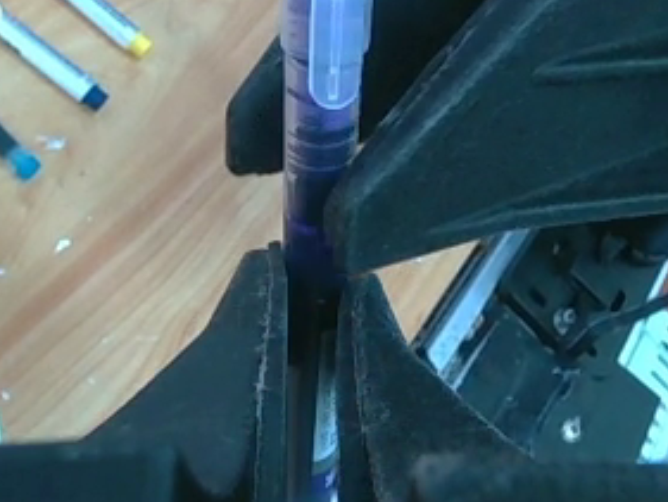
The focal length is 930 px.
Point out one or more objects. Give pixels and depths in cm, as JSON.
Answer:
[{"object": "purple pen", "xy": [326, 101], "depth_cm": 11.5}]

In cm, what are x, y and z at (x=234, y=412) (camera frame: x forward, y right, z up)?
(8.8, -0.9, -1.5)

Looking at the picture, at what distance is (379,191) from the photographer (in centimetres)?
11.7

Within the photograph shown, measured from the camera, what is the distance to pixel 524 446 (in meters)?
0.425

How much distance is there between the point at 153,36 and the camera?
408 mm

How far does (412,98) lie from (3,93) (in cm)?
28.8

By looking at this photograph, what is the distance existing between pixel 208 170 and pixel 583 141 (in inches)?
11.01

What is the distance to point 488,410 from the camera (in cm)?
42.8

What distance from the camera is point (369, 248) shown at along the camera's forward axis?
12.1cm

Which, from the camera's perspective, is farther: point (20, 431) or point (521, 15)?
point (20, 431)

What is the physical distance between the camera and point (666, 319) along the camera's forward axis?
0.500 meters

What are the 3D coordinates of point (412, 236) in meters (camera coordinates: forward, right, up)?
(0.124, 0.010, 0.002)

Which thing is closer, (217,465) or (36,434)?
(217,465)

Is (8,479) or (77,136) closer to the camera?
(8,479)

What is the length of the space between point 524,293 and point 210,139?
16.7 centimetres

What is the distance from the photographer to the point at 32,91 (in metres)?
0.373

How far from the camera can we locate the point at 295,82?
114mm

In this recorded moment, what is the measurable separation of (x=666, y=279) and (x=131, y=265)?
0.948ft
